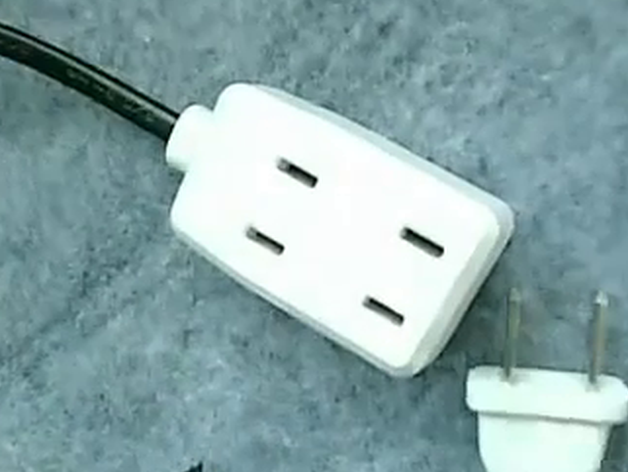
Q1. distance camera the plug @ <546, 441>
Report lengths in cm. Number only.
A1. 14

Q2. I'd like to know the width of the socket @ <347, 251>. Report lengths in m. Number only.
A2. 0.03

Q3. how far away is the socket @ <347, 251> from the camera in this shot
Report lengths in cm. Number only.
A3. 14

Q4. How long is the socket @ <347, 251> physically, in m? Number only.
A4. 0.06

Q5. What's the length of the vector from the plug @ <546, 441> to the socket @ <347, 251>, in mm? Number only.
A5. 45

